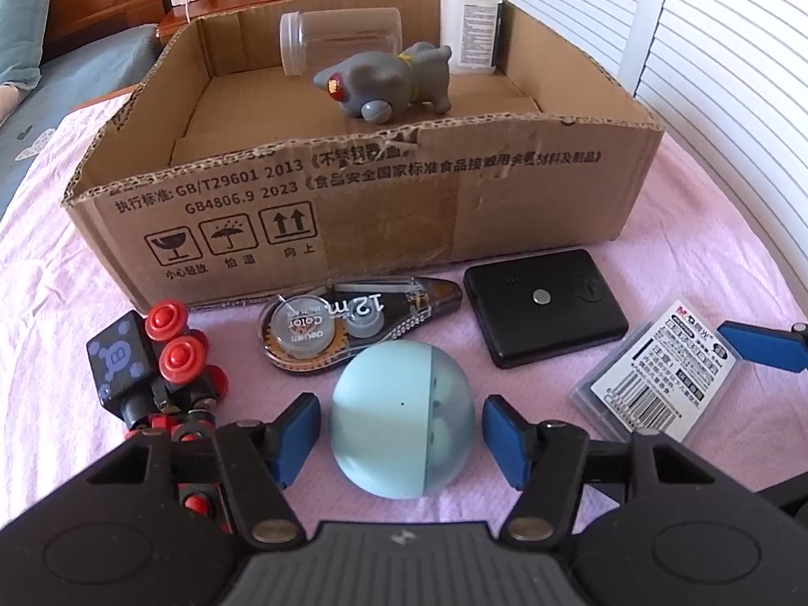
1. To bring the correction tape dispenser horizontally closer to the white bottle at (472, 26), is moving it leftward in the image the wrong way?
Yes.
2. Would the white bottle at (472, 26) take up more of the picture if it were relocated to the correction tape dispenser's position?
Yes.
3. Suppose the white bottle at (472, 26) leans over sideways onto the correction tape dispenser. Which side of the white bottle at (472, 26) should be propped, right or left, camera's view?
Left.
